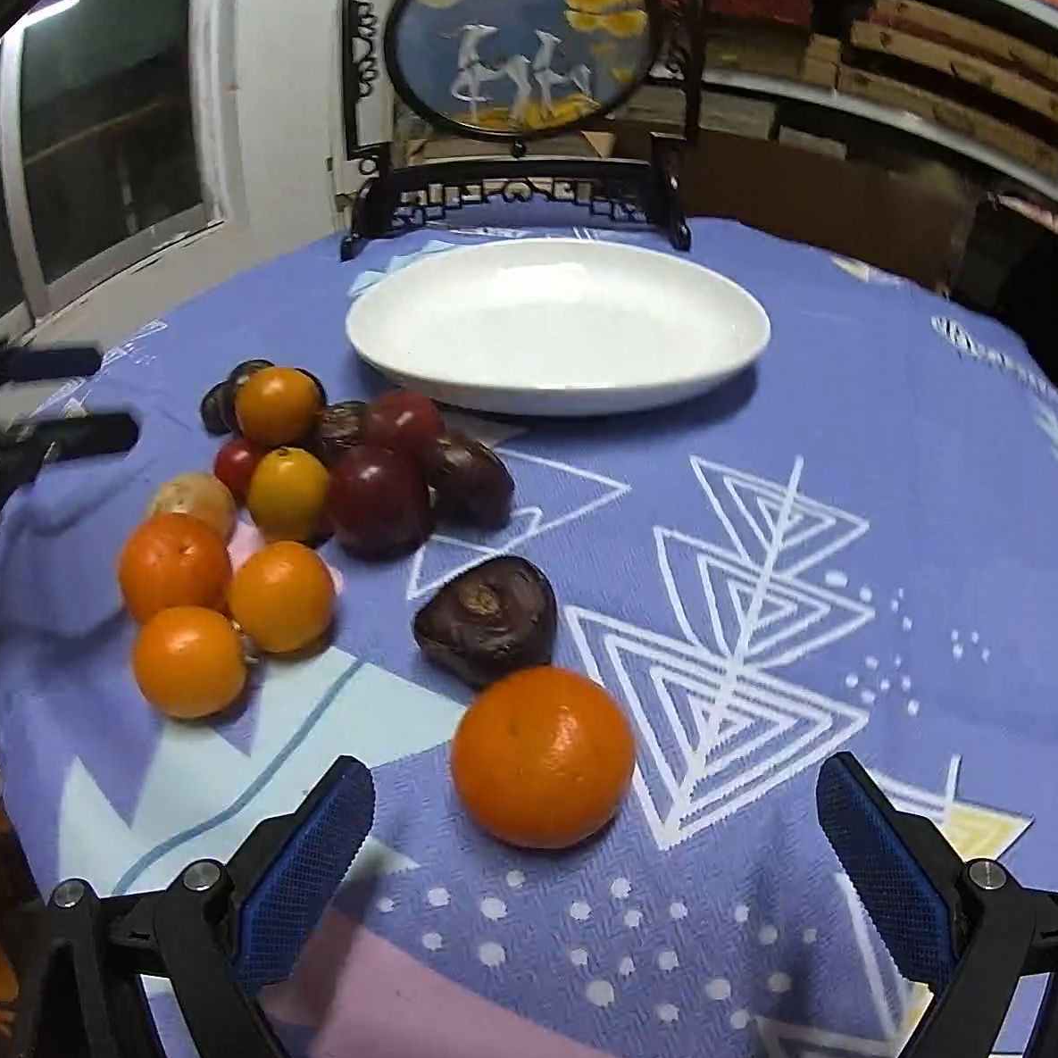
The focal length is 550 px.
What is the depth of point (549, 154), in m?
1.02
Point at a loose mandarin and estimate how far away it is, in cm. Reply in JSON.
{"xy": [541, 755], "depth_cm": 11.4}
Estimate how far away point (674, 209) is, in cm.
49.2
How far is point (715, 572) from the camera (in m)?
0.20
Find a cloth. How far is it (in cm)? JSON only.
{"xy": [905, 496], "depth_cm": 23.9}
